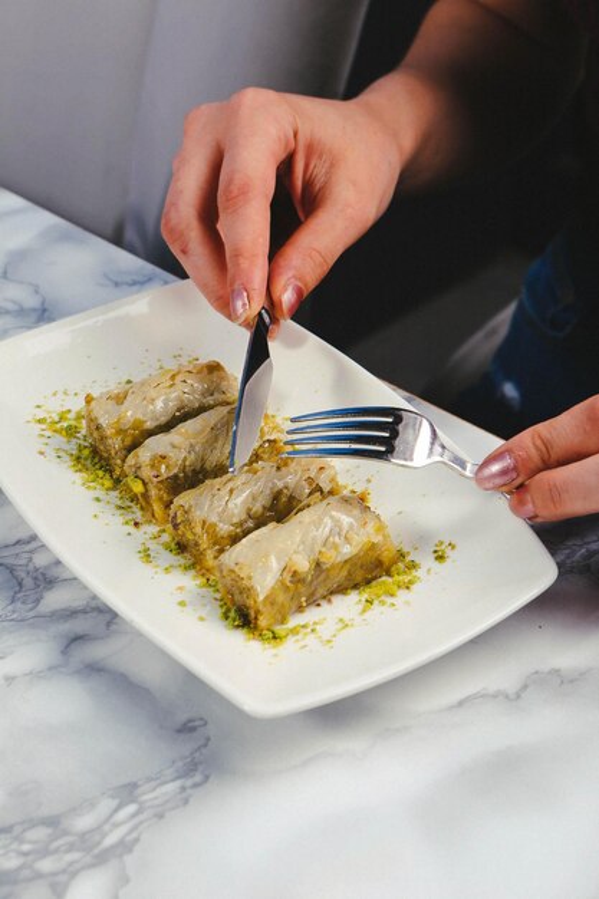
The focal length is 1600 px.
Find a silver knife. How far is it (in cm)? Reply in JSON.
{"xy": [252, 392], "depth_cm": 74.8}
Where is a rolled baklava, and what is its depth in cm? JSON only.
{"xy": [305, 560], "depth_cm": 67.1}
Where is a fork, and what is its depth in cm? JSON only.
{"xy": [374, 437], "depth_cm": 71.5}
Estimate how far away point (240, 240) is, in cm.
74.6
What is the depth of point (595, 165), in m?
0.934
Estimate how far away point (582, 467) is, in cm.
67.6
